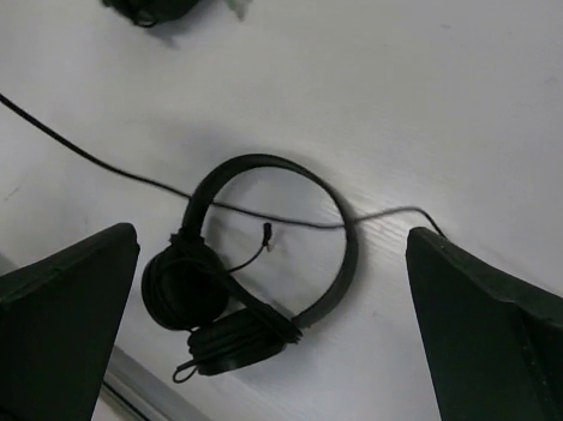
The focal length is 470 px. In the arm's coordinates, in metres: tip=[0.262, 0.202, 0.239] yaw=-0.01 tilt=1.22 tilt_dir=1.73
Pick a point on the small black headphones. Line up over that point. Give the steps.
Small black headphones: pixel (187, 286)
Spot straight below the gripper: (410, 286)
Error right in the picture ≈ -0.153 m
Error up in the picture ≈ 0.001 m
Picture right, in the arm's axes = (cos(yaw), sin(yaw)) = (cos(-0.01), sin(-0.01)) = (1.000, -0.010)
Picture up, in the arm's axes = (-sin(yaw), cos(yaw)) = (0.010, 1.000)
Move = error right · picture right + error up · picture up = -0.153 · (1.000, -0.010) + 0.001 · (0.010, 1.000) = (-0.153, 0.003) m
New position = tip + move = (0.262, 0.202) + (-0.153, 0.003) = (0.109, 0.205) m
Length of the move = √((-0.153)² + 0.003²) = 0.153 m
Lined up to begin with (within 0.02 m)? 0.153 ≥ 0.02, so no
